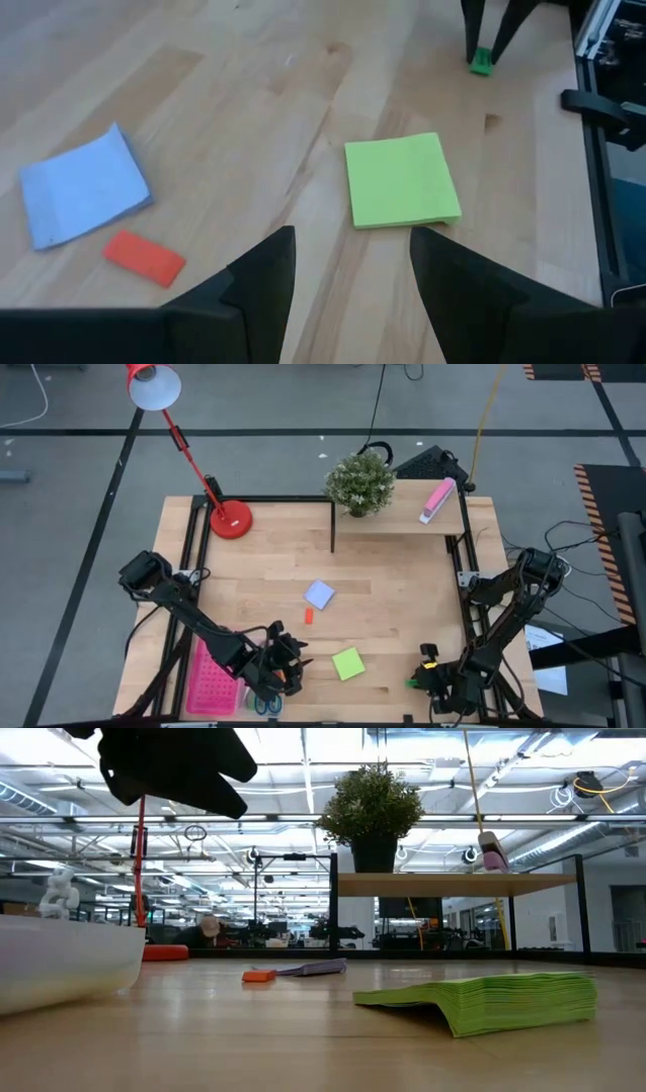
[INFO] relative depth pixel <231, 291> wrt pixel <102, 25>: -0.282m
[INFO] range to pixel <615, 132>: 0.319m
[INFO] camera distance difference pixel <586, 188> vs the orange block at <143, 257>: 0.061m
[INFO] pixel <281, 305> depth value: 0.085m
